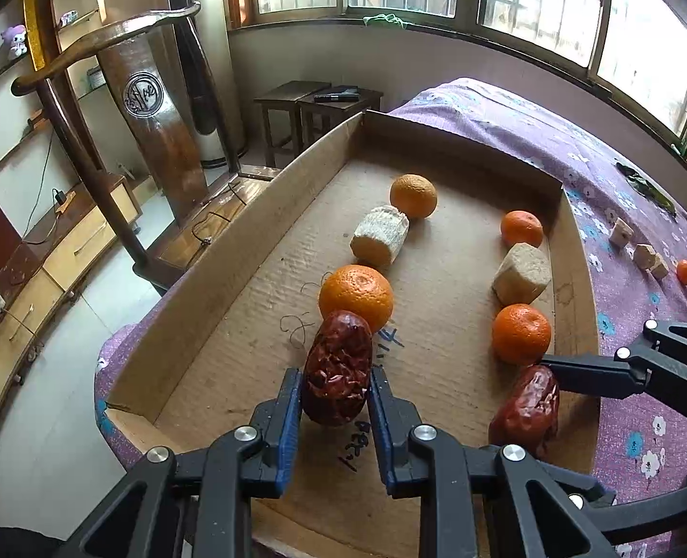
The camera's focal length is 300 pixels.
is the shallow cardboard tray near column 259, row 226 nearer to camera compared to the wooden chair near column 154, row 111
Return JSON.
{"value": true}
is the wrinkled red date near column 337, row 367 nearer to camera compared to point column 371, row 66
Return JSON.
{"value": true}
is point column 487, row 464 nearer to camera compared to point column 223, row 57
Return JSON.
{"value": true}
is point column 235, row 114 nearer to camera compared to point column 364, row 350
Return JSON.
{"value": false}
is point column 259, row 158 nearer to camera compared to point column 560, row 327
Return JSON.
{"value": false}
